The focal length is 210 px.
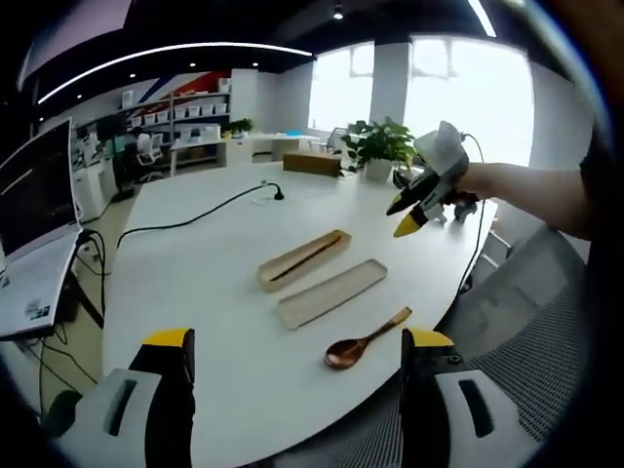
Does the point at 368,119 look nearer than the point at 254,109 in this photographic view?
Yes

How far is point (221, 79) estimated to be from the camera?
402.4cm

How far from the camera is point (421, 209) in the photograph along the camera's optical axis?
11.71 inches

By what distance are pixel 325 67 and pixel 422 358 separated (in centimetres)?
501.6

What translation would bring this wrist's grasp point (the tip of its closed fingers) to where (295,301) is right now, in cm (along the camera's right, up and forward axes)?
(-1.5, -5.6, 20.6)

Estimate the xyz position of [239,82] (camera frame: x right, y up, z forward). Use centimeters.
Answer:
(-185.3, 426.5, 427.9)

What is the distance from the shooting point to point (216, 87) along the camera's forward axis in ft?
13.65

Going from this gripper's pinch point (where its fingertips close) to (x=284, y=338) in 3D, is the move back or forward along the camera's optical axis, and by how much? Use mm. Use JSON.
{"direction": "forward", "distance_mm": 144}

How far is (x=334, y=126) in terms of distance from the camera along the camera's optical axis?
3.67 metres

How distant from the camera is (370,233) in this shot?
21.53 inches

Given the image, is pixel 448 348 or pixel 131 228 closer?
pixel 448 348

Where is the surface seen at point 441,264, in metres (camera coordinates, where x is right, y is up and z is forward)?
(0.343, -0.070, 0.443)

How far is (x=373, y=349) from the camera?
0.843 feet

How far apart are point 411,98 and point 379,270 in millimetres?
2937

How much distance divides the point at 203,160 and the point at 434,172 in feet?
17.01

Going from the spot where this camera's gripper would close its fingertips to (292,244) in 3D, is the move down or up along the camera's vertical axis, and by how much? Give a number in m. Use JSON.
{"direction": "up", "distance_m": 0.035}

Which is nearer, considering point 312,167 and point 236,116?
point 312,167

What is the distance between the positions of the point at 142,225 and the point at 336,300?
600 millimetres

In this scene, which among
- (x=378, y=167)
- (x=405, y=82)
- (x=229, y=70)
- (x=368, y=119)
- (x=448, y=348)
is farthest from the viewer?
(x=229, y=70)

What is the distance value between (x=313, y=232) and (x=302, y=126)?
477.0cm

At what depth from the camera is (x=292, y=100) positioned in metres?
4.55

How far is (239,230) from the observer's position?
0.51 metres

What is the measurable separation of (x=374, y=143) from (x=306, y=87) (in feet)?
14.30

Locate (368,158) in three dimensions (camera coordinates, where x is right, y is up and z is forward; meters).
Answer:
(0.328, 0.422, 1.015)

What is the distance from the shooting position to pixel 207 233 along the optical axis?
0.48 metres

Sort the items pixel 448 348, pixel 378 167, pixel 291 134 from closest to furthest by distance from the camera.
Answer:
pixel 448 348, pixel 378 167, pixel 291 134

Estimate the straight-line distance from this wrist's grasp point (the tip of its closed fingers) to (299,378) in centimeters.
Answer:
15.8
